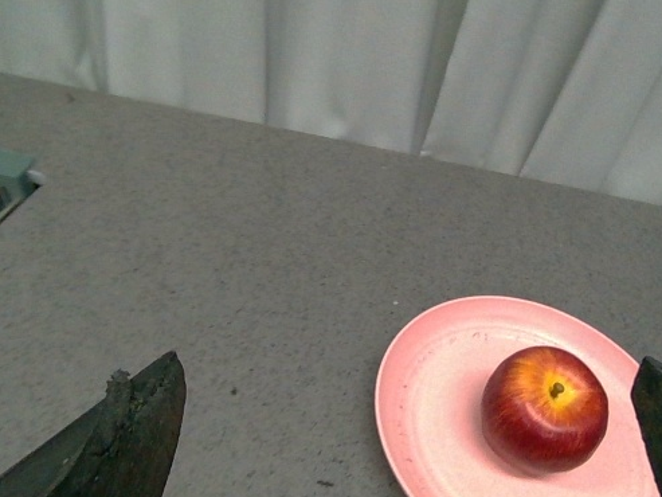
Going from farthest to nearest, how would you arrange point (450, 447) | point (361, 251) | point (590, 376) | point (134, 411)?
point (361, 251), point (450, 447), point (590, 376), point (134, 411)

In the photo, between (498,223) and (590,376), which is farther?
(498,223)

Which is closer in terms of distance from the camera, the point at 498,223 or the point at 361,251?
the point at 361,251

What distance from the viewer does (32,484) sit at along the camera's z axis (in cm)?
6.7

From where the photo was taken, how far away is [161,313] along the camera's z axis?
441 mm

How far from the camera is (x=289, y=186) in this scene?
0.594m

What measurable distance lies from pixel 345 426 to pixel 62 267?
0.282 metres

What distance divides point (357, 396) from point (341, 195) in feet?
0.847

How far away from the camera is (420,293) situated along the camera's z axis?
19.19 inches

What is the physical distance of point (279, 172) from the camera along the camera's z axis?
0.613 metres

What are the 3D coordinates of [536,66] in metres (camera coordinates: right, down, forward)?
(0.225, -0.198, 0.584)

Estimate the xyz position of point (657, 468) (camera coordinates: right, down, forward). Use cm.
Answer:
(5.6, 3.8, 8.8)

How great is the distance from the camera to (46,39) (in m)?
0.683

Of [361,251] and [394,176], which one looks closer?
[361,251]

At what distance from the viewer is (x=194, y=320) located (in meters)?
0.438

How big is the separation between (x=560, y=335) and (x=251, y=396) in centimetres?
25.9

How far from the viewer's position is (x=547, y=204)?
2.039ft

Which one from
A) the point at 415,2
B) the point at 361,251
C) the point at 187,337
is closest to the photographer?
the point at 187,337

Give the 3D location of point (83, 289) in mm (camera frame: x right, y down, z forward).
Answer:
(-206, 35, 454)

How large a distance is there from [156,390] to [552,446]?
0.975 ft

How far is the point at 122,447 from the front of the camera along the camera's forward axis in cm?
7.7

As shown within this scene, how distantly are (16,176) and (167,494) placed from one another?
1.275 feet

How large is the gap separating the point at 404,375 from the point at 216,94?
44.6 cm
